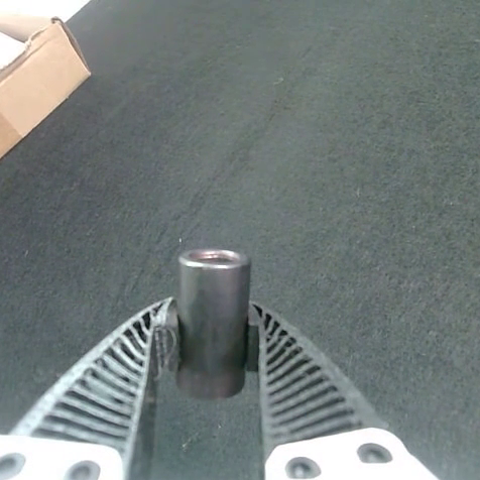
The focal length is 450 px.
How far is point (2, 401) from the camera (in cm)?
22.6
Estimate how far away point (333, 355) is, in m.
0.19
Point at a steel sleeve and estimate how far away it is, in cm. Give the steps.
Location: (214, 287)
Edges: (204, 399), (219, 249)
Apparent span = sqrt((219 - 204)^2 + (399 - 249)^2) = 151 px
Real span: about 4.0 cm
Distance = focal length * real span / apparent span = 450 * 4.0 / 151 = 11.9 cm
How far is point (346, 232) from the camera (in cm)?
21.7
